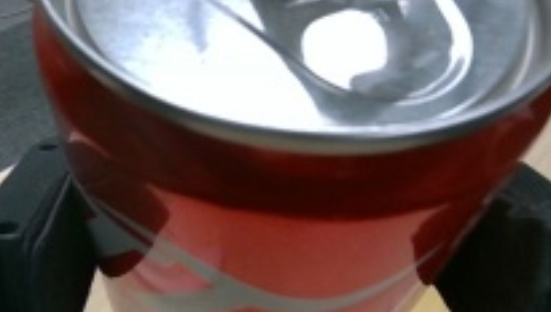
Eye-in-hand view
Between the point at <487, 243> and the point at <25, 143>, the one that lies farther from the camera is the point at <25, 143>.
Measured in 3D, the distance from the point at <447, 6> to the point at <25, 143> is 1375 millimetres.
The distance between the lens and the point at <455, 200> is 63 millimetres.
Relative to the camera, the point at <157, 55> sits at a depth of 64 millimetres.
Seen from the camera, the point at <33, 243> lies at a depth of 70 millimetres.
